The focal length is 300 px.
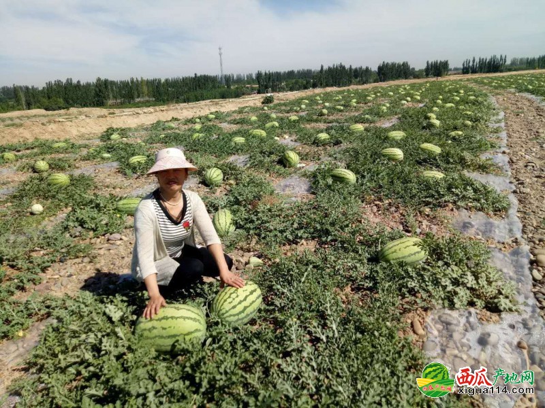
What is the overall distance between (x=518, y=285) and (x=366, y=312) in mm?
1798

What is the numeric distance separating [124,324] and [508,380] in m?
3.23

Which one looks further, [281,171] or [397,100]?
[397,100]

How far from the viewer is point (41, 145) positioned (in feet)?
36.7

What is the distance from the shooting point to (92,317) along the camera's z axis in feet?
8.58

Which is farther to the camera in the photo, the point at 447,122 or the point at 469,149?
the point at 447,122

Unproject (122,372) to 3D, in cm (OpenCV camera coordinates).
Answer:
(-111, 125, 220)

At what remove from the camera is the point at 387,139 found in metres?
8.57

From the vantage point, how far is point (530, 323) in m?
2.77

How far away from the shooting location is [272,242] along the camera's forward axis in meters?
4.23

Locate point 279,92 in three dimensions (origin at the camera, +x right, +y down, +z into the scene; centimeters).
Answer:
(125, -1964, 5238)

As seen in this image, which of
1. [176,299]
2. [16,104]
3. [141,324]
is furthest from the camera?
[16,104]

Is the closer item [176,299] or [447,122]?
[176,299]

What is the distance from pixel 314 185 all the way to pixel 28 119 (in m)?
30.8

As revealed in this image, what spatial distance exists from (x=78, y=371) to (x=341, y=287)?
100.0 inches

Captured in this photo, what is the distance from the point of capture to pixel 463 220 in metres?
4.46

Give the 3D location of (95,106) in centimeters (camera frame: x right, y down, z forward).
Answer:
(-2583, -1423, 4350)

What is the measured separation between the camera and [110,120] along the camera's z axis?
18594 millimetres

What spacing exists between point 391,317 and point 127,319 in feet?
7.98

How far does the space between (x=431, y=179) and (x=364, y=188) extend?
3.85ft

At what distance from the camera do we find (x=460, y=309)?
296 centimetres

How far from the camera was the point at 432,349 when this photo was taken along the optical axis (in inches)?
103

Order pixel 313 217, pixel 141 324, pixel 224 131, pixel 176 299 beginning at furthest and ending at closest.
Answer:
1. pixel 224 131
2. pixel 313 217
3. pixel 176 299
4. pixel 141 324
